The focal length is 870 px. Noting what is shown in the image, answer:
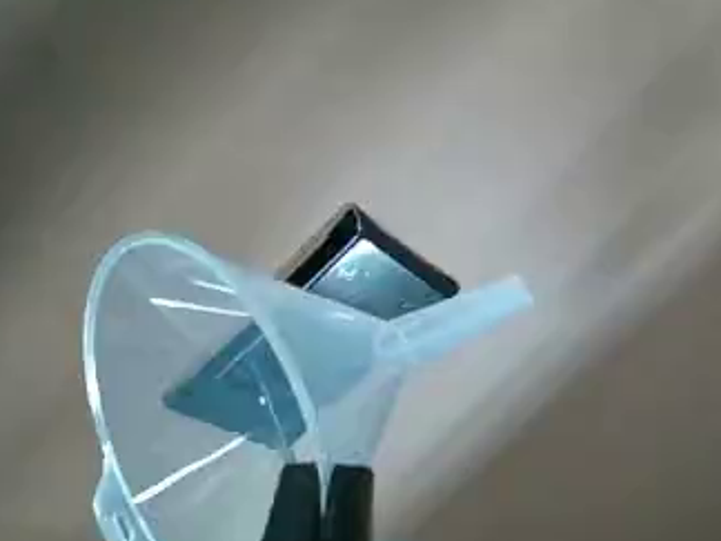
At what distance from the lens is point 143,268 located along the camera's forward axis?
21.6 cm

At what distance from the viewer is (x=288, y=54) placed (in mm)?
523

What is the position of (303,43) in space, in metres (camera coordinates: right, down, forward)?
(-0.035, -0.139, 0.522)

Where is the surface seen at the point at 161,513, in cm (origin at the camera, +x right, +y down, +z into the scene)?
(-5.5, 6.6, 24.0)

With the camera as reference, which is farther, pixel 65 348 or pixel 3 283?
pixel 65 348

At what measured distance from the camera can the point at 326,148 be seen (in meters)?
0.575

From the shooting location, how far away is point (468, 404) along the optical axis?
81.2 centimetres

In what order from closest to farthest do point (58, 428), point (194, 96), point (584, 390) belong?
point (194, 96) → point (58, 428) → point (584, 390)

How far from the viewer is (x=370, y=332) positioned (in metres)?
0.226

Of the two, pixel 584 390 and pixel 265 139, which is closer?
pixel 265 139

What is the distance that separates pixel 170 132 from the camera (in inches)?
20.71

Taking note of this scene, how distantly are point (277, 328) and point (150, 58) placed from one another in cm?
35.6

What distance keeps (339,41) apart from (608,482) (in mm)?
682

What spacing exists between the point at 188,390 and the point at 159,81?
31.4 cm

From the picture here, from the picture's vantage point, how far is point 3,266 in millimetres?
542

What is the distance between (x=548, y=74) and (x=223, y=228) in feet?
0.827

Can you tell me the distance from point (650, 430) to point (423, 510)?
0.279 meters

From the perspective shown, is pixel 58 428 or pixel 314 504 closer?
pixel 314 504

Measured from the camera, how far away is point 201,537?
0.798 feet

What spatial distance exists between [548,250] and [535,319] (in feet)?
0.255

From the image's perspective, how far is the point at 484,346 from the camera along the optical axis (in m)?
0.766

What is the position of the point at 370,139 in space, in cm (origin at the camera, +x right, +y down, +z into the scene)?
(0.7, -8.9, 58.4)

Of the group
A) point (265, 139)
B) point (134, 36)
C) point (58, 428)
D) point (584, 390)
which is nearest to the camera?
point (134, 36)
